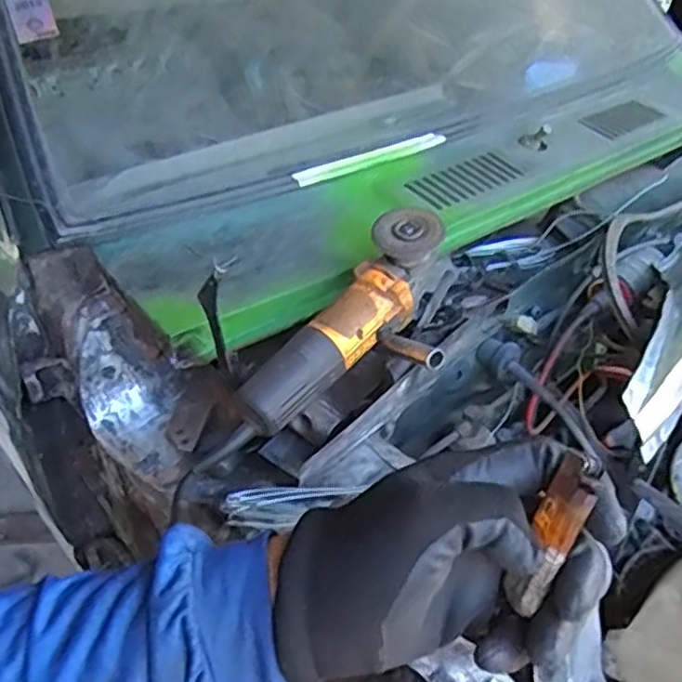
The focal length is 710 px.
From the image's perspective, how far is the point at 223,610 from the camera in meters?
0.307

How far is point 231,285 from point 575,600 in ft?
1.741

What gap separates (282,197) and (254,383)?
28.7cm

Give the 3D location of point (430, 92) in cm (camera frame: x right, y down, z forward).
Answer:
(14.4, -39.8, 114.0)

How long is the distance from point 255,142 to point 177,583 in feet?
2.480

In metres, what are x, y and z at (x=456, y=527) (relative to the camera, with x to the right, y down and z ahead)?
(0.047, 0.076, 0.290)

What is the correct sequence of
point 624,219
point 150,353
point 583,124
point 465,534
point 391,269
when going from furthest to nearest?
point 583,124
point 624,219
point 150,353
point 391,269
point 465,534

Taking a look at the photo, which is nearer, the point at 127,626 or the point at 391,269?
the point at 127,626

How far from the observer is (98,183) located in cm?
90.8

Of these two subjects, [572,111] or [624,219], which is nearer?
[624,219]

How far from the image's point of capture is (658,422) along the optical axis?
651 mm

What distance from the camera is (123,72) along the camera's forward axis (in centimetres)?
93.6

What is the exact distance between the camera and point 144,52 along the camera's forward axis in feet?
3.026

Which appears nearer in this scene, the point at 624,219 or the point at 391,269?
the point at 391,269

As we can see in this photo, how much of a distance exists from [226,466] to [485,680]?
327 millimetres

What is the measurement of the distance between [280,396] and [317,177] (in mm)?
334

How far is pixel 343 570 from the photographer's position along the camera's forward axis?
0.296m

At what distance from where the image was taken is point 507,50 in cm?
120.0

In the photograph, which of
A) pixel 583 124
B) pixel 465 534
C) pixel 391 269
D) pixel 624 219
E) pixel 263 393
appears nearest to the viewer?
pixel 465 534

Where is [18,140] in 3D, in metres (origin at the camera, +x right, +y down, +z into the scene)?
(-0.372, -0.230, 0.819)

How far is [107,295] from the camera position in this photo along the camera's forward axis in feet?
2.588

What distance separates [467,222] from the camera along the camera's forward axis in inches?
33.52

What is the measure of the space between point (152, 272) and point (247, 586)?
1.694ft
